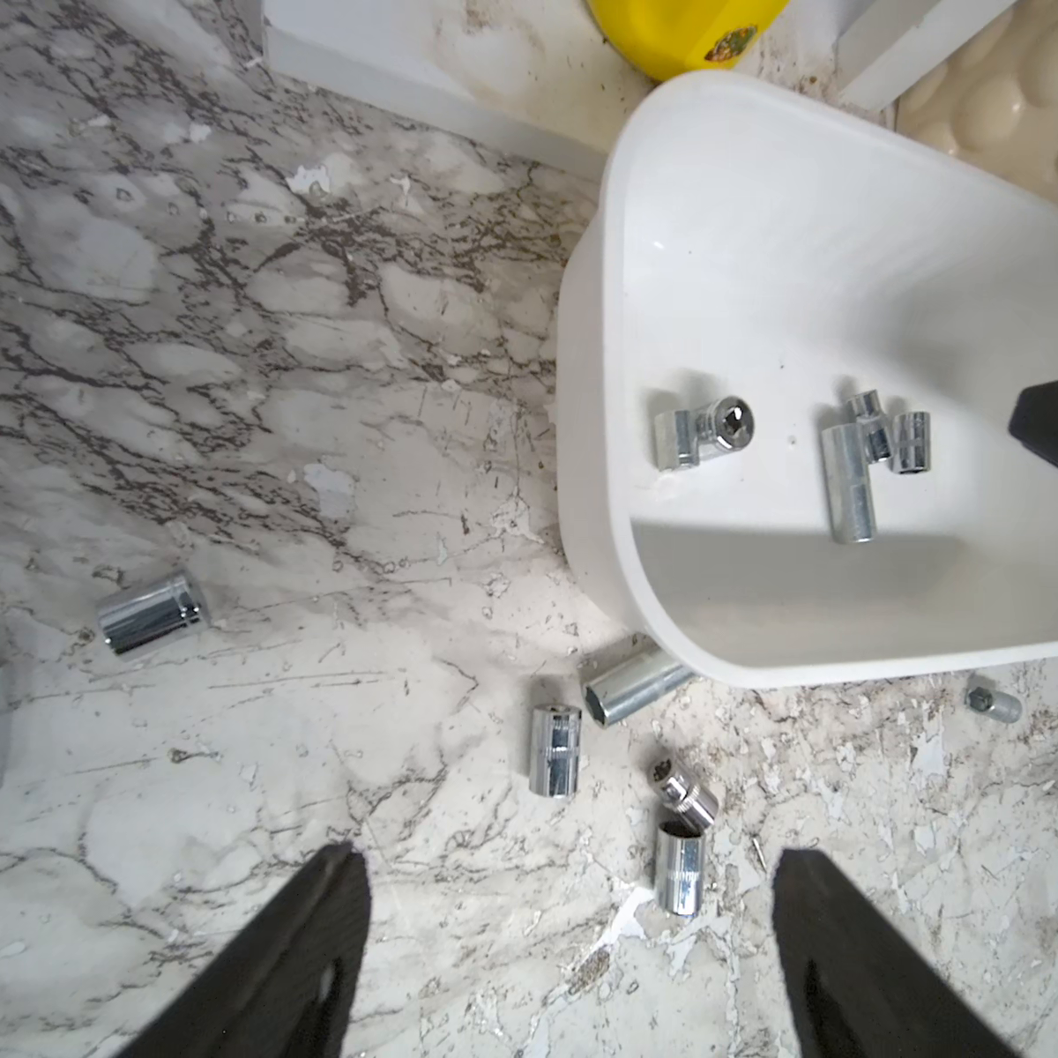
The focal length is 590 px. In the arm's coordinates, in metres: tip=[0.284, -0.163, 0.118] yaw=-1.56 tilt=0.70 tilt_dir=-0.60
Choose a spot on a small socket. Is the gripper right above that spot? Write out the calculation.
Small socket: pixel (679, 867)
Where the gripper would land: (424, 734)
Offset right in the picture ≈ 0.088 m
Offset up in the picture ≈ -0.049 m
Picture right, in the arm's axes = (cos(yaw), sin(yaw)) = (cos(-1.56), sin(-1.56)) = (0.011, -1.000)
Picture up, in the arm's axes = (-sin(yaw), cos(yaw)) = (1.000, 0.011)
Move = offset right * picture right + offset up * picture up = 0.088 * (0.011, -1.000) + (-0.049) * (1.000, 0.011) = (-0.048, -0.089) m
Goal = tip + move = (0.284, -0.163) + (-0.048, -0.089) = (0.236, -0.252) m
Distance to move = sqrt((-0.048)^2 + (-0.089)^2) = 0.101 m
Lined up (within 0.02 m)? 0.101 >= 0.02, so no
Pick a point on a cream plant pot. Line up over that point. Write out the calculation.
Cream plant pot: pixel (1043, 100)
Where the gripper would land: (424, 734)
Offset right in the picture ≈ 0.204 m
Offset up in the picture ≈ 0.212 m
Picture right, in the arm's axes = (cos(yaw), sin(yaw)) = (cos(-1.56), sin(-1.56)) = (0.011, -1.000)
Picture up, in the arm's axes = (-sin(yaw), cos(yaw)) = (1.000, 0.011)
Move = offset right * picture right + offset up * picture up = 0.204 * (0.011, -1.000) + 0.212 * (1.000, 0.011) = (0.214, -0.202) m
Goal = tip + move = (0.284, -0.163) + (0.214, -0.202) = (0.498, -0.365) m
Distance to move = sqrt(0.214^2 + (-0.202)^2) = 0.294 m
Lined up to begin with (within 0.02 m)? 0.294 >= 0.02, so no
